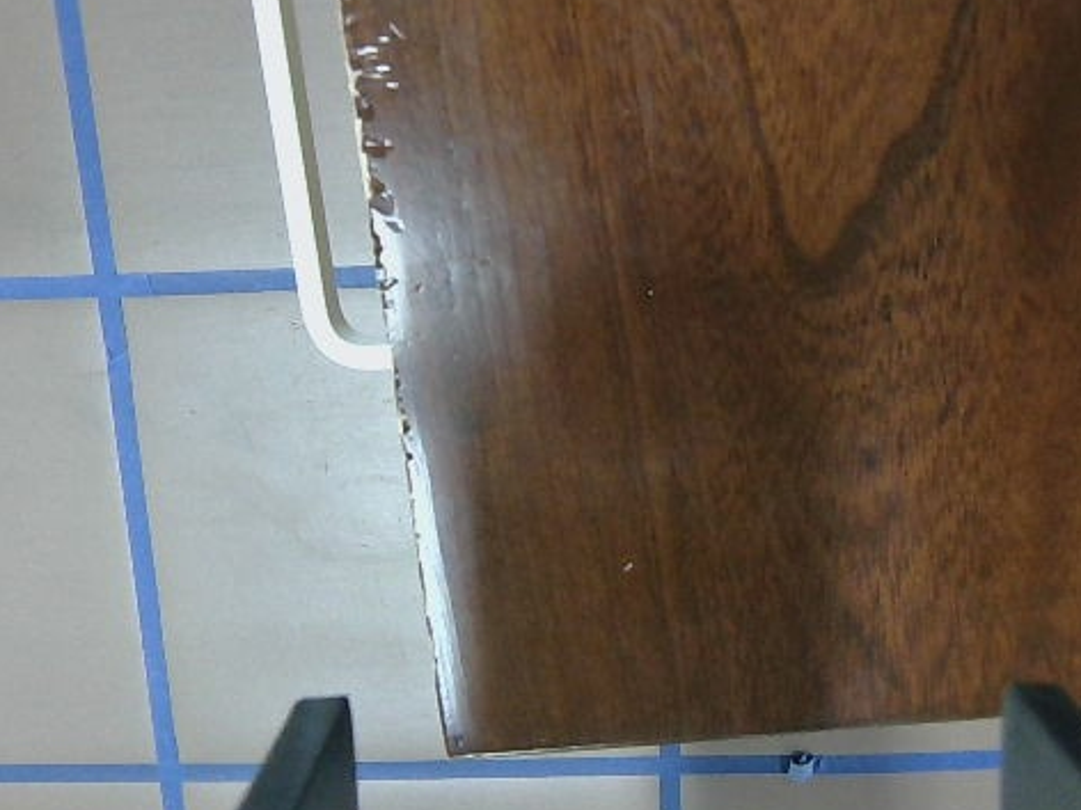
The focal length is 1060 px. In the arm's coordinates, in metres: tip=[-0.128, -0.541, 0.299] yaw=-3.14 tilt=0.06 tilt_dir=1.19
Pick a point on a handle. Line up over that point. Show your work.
Handle: at (340, 342)
Spot straight below the gripper: (651, 514)
Offset right in the picture ≈ -0.087 m
Offset up in the picture ≈ 0.033 m
Picture right, in the arm's axes = (cos(yaw), sin(yaw)) = (cos(-3.14), sin(-3.14)) = (-1.000, -0.002)
Picture up, in the arm's axes = (-sin(yaw), cos(yaw)) = (0.002, -1.000)
Move = offset right × picture right + offset up × picture up = -0.087 × (-1.000, -0.002) + 0.033 × (0.002, -1.000) = (0.087, -0.033) m
Goal = tip + move = (-0.128, -0.541) + (0.087, -0.033) = (-0.041, -0.574) m
Length of the move = √(0.087² + (-0.033)²) = 0.093 m
Lined up to begin with (within 0.02 m)? 0.093 ≥ 0.02, so no
